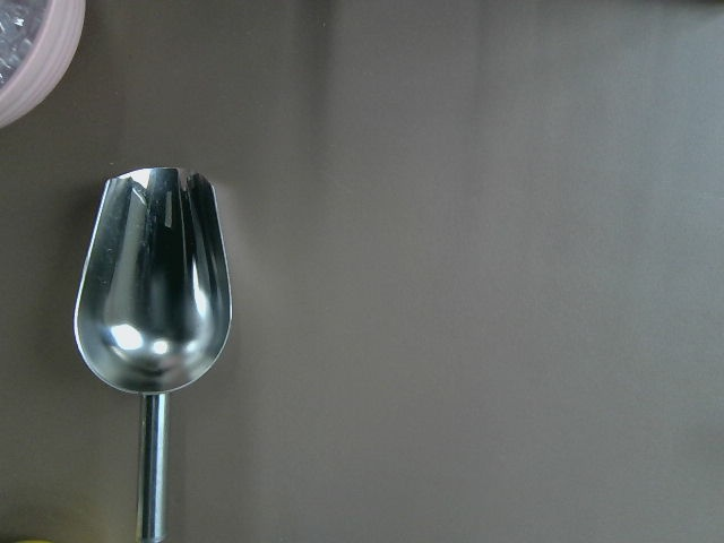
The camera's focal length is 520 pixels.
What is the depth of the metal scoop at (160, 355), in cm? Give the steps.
True size ≈ 8.7 cm
Edge pixels: (74, 336), (211, 367)
Apparent size = √((211 − 74)² + (367 − 336)²) = 140 px
Depth = focal length × true size ÷ apparent size = 520 × 8.7 ÷ 140 = 32.3 cm
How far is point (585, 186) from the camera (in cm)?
37.6
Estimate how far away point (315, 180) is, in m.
0.366
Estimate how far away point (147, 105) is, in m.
0.355
